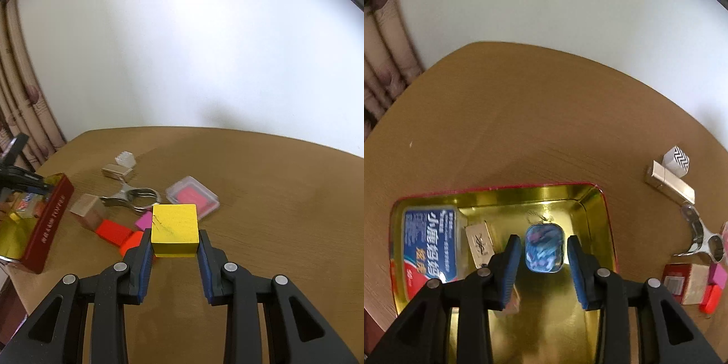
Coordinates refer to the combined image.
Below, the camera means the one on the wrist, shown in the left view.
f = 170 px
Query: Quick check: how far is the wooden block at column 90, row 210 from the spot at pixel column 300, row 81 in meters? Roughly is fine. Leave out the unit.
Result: 0.53
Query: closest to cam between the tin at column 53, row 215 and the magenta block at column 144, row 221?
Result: magenta block
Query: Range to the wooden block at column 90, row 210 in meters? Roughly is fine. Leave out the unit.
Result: 0.25
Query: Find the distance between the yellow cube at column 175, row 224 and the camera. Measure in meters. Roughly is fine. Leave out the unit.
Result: 0.11
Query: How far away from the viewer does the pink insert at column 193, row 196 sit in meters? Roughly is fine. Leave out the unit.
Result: 0.29
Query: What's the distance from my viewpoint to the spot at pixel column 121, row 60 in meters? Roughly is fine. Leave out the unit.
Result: 0.43
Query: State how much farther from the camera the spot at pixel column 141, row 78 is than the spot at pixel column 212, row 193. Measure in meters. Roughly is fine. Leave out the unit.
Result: 0.18
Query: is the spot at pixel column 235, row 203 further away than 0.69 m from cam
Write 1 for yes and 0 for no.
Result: 0
